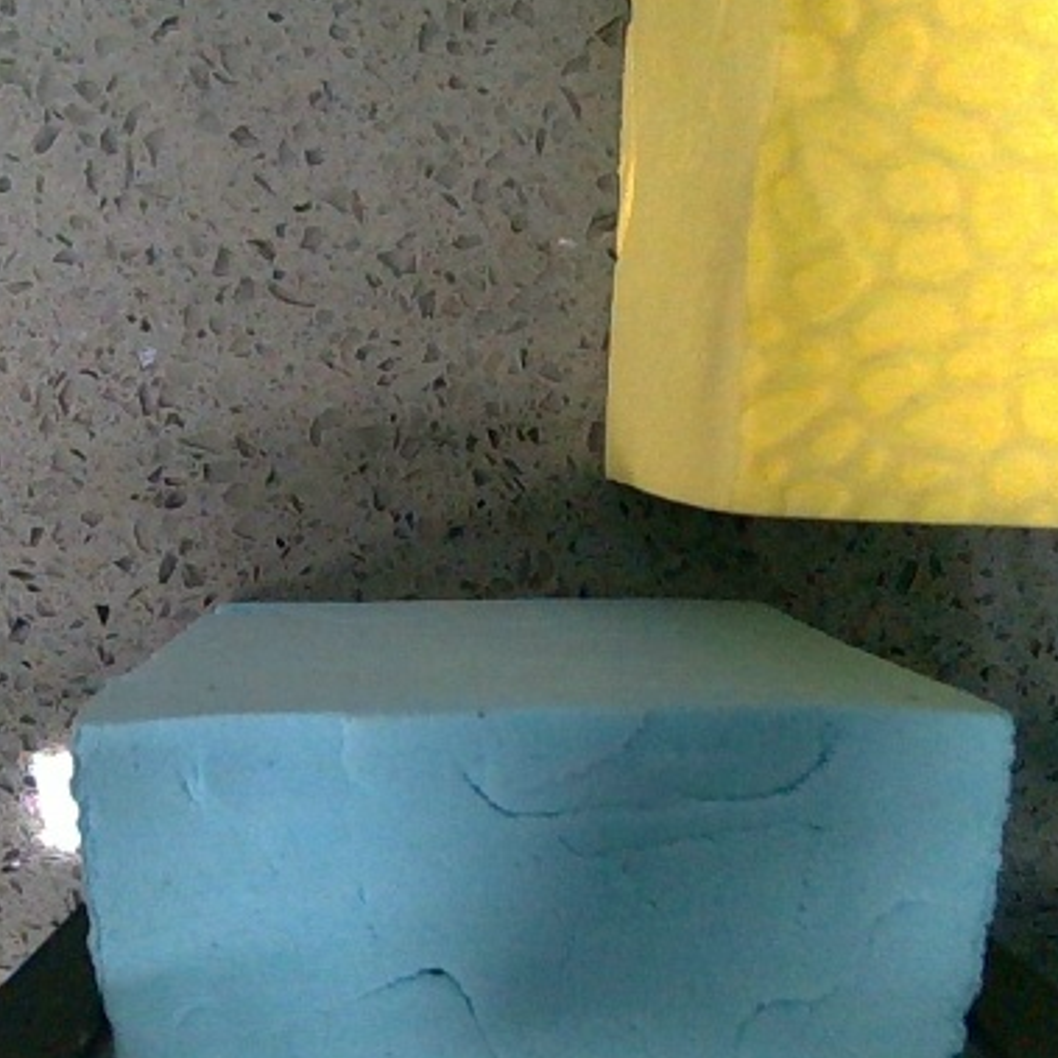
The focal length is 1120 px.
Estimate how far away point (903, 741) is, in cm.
6.8
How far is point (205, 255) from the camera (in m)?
0.118
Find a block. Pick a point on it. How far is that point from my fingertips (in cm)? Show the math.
Where the fingertips would meet: pixel (465, 835), depth ≈ 10.0 cm
Block: pixel (523, 919), depth ≈ 7.0 cm
Forward = object depth - fingertip depth = 7.0 - 10.0 = -3.0 cm
Right of the fingertips ≈ 0.1 cm
Down from the fingertips ≈ -0.2 cm
Distance = √(forward² + right² + down²) = √((-3.0)² + 0.1² + (-0.2)²) = 3.0 cm
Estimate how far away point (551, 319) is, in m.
0.115
